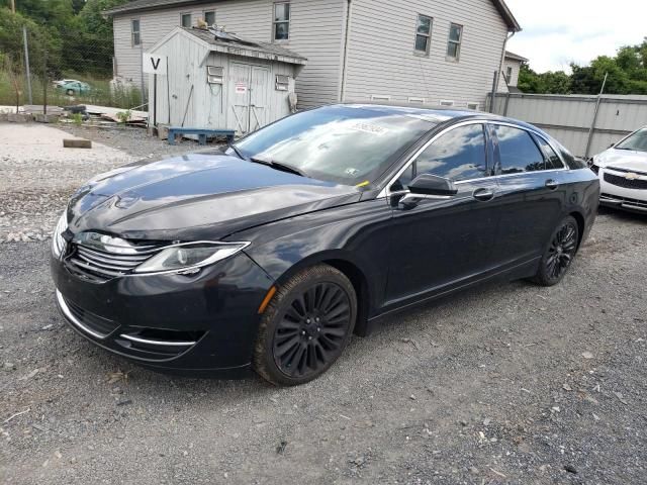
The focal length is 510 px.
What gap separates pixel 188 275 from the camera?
2.52m

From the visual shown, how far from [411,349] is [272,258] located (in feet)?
4.88

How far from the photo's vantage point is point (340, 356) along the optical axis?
3387 millimetres

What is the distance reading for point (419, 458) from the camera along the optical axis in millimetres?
2564

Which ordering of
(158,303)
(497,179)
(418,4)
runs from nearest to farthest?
(158,303)
(497,179)
(418,4)

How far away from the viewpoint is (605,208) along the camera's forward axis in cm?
938

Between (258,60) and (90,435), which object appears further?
(258,60)

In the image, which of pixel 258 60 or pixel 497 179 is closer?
pixel 497 179

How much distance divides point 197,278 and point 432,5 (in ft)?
62.7

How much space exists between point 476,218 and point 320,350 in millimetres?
1601

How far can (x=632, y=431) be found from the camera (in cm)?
292

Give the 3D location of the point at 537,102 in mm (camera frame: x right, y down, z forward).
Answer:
(7929, -5193, 19000)

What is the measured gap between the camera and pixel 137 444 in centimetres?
248

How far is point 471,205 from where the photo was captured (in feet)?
12.3

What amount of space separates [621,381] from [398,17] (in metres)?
16.8

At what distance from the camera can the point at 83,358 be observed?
10.2 feet

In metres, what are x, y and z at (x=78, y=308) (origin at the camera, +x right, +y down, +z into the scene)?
(-1.34, 0.36, 2.81)

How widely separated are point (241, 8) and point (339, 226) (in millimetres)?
18577

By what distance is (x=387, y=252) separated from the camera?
3240 millimetres

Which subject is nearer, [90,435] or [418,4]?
[90,435]

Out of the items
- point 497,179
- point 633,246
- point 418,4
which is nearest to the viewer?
point 497,179

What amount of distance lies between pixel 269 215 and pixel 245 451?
3.93ft

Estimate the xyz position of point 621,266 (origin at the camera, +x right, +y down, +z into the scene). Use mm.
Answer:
(3478, 278, 5984)
